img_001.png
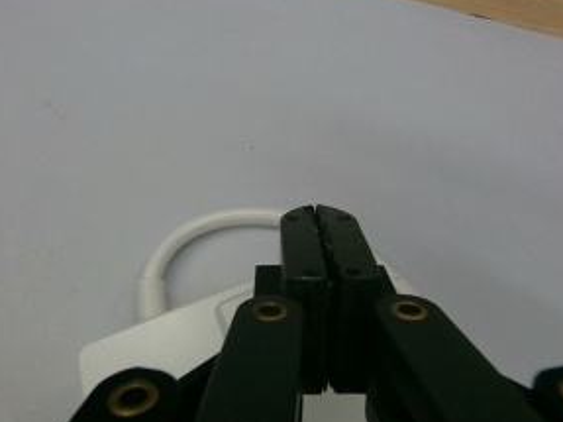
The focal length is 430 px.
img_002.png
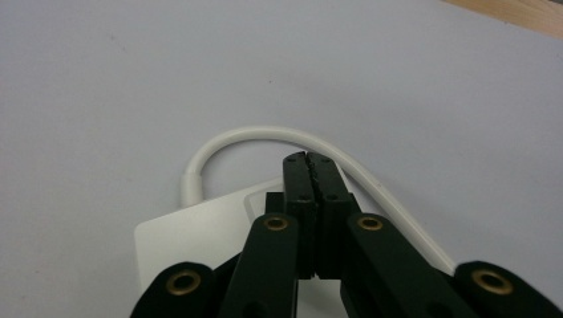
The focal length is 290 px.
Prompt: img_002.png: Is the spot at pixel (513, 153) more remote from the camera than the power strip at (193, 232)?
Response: Yep.

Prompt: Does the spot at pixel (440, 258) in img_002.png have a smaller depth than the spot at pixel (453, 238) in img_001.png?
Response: Yep.

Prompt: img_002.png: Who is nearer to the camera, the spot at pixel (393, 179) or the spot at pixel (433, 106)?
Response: The spot at pixel (393, 179).

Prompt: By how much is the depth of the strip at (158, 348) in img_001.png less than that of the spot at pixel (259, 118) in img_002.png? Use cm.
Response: 4.0 cm.

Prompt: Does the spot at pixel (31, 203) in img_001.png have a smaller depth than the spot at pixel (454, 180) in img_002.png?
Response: Nope.

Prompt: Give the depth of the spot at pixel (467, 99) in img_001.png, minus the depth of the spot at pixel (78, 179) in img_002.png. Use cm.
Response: 7.0 cm.

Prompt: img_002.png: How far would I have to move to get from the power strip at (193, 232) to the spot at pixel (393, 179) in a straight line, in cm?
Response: Around 9.9 cm.

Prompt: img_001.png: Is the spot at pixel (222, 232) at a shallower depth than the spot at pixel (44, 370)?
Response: Nope.

